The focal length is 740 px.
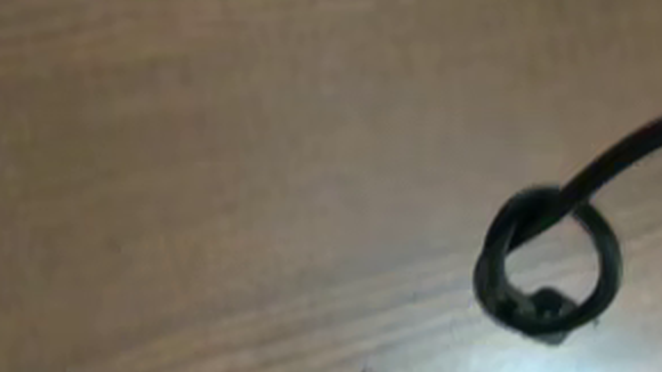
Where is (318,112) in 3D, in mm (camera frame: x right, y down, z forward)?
(-6, -36, 365)

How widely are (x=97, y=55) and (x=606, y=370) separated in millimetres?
319

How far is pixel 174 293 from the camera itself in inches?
13.13

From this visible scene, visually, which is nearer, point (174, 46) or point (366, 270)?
point (174, 46)

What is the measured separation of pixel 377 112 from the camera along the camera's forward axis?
37.7cm

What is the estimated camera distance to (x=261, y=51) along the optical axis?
0.357 meters

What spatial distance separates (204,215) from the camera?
341 mm

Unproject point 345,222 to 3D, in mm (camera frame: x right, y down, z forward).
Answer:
(7, 18, 366)

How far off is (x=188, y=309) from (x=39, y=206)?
7.8 cm

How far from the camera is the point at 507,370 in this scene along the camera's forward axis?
1.290 ft

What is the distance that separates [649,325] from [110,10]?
0.341 metres

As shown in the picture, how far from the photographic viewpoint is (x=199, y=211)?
34.1 centimetres

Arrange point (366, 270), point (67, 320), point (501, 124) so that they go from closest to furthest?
1. point (67, 320)
2. point (366, 270)
3. point (501, 124)

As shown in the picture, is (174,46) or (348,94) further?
(348,94)

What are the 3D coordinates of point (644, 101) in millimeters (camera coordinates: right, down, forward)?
(187, -50, 441)

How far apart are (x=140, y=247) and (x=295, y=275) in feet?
0.242

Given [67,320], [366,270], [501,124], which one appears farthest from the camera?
[501,124]

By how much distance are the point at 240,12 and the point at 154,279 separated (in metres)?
0.131

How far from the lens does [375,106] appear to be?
376 mm

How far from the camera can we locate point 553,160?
41.4 centimetres

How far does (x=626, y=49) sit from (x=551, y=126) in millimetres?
74

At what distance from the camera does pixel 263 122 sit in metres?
0.355

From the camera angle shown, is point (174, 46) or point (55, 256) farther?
point (174, 46)
